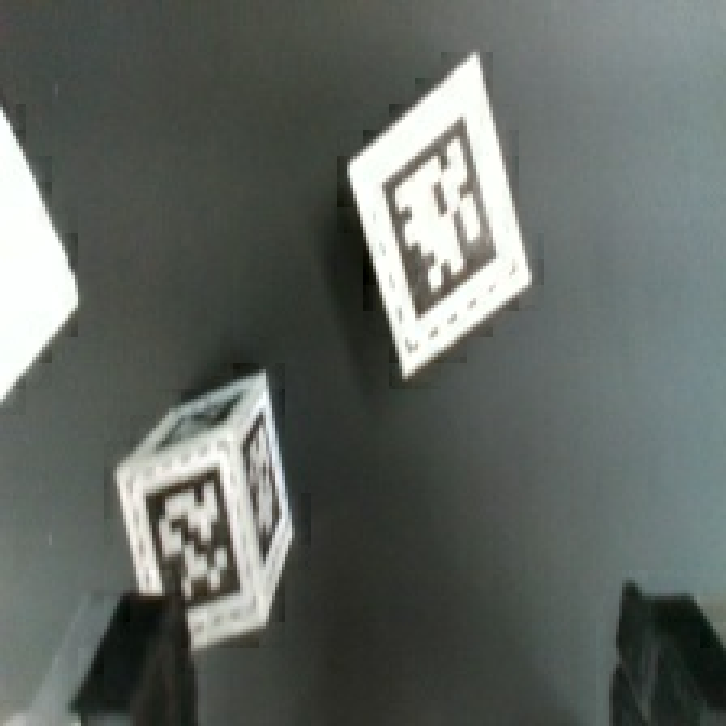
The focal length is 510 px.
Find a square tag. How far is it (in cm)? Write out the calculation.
Location: (432, 189)
Opposite edges: (367, 234), (509, 200)
Apparent size = √((509 - 367)² + (234 - 200)²) = 146 px
True size ≈ 3.1 cm
Depth = focal length · true size / apparent size = 510 · 3.1 / 146 = 10.8 cm
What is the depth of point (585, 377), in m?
0.146
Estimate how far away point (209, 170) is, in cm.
14.6
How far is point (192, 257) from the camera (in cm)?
15.0
